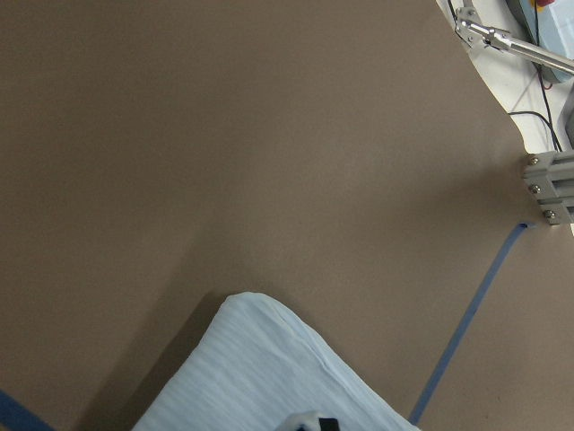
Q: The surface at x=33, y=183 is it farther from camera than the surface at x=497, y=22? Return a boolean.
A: False
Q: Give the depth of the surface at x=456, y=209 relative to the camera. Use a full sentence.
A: The picture puts the surface at x=456, y=209 at a depth of 348 mm.
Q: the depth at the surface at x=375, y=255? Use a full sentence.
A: The surface at x=375, y=255 lies at roughly 301 mm from the camera.
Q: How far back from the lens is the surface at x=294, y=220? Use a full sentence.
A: The camera is separated from the surface at x=294, y=220 by 269 mm.
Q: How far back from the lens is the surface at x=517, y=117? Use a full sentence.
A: The surface at x=517, y=117 sits 580 mm from the camera.
